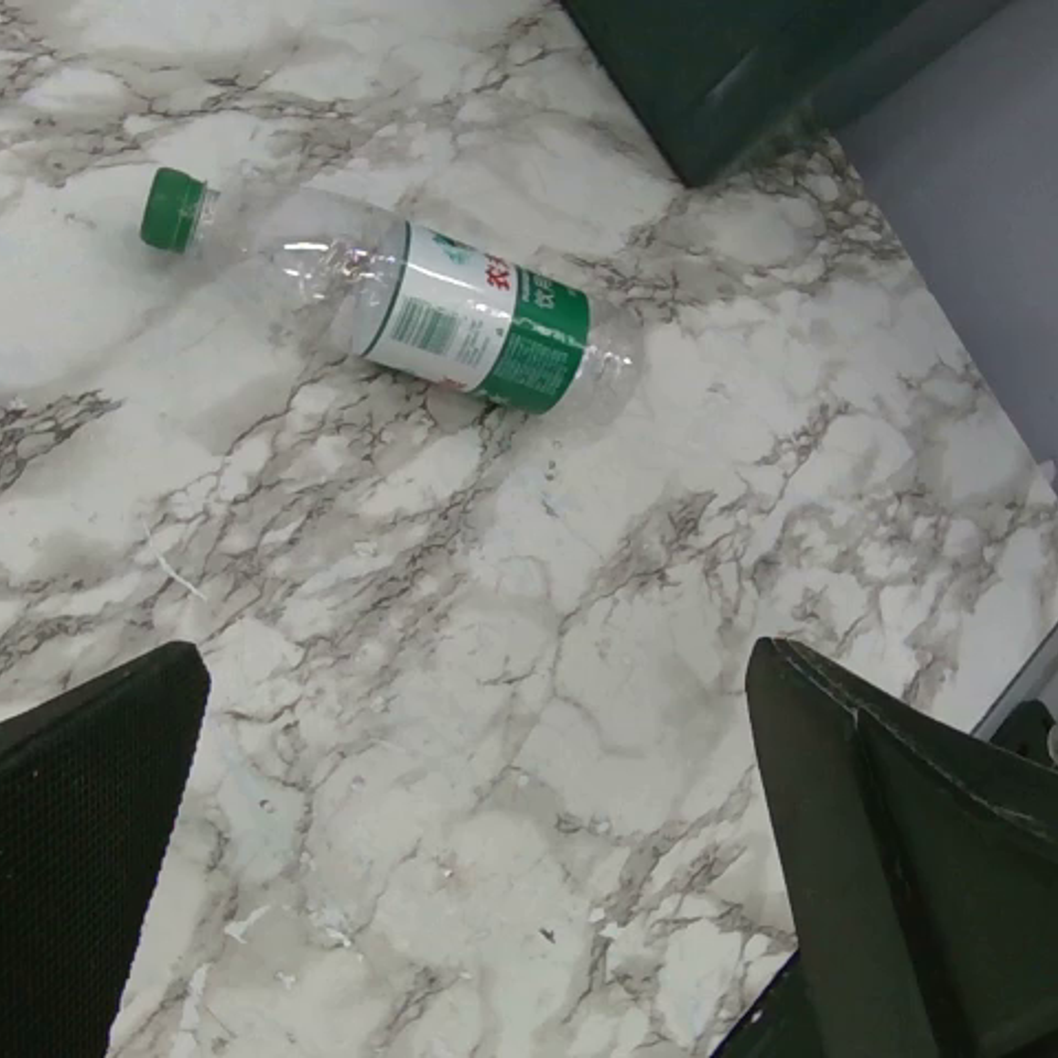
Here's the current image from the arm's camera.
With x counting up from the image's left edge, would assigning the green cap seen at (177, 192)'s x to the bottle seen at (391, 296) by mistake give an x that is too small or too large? Too small
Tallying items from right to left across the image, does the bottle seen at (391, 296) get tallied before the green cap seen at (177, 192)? Yes
